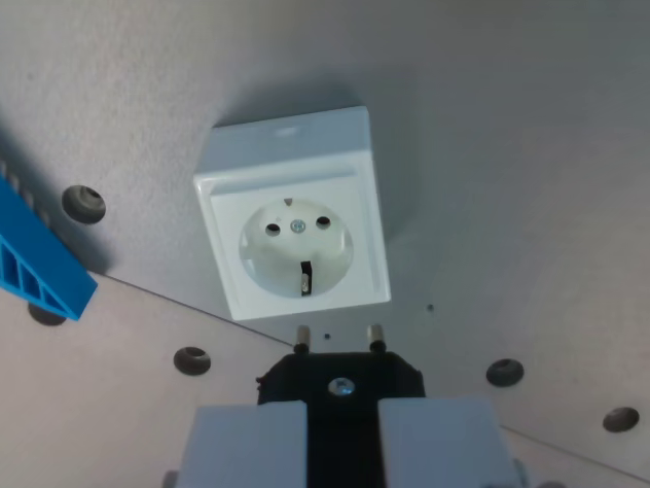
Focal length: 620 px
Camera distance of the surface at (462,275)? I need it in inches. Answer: That's 10.9 in.
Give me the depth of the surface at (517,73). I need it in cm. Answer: The depth is 23.4 cm.
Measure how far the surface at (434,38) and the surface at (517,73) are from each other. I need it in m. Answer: Around 0.034 m, point to point.
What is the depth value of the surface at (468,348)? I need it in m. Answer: It's 0.299 m away.
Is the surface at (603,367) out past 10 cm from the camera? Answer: Yes
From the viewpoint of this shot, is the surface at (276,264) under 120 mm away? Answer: No
